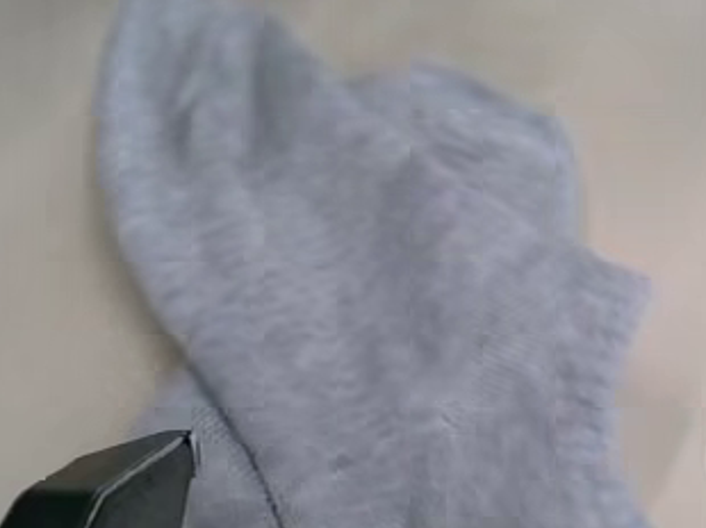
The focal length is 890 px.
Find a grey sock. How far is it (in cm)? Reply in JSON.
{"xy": [406, 349], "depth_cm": 17.7}
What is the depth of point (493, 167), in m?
0.217
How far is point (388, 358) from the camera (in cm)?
17.7
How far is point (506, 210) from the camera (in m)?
0.200
